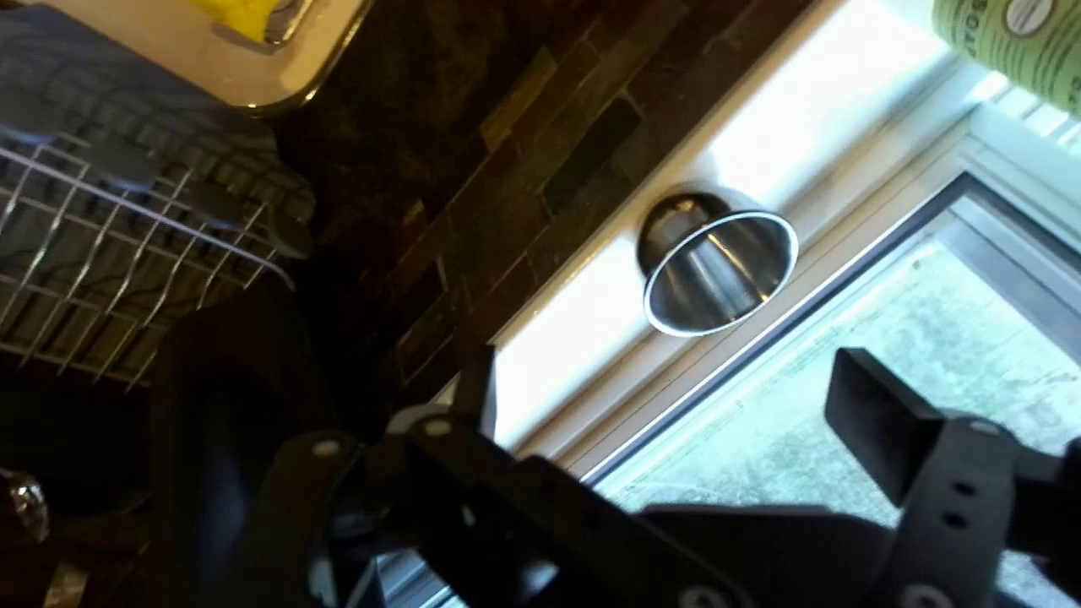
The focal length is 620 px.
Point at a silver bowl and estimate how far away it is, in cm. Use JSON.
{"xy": [719, 246], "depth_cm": 37.6}
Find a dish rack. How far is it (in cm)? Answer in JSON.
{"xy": [95, 271], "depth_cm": 55.9}
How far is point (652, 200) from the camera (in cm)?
37.1
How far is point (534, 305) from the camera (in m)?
0.411
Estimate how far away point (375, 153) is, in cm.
60.2
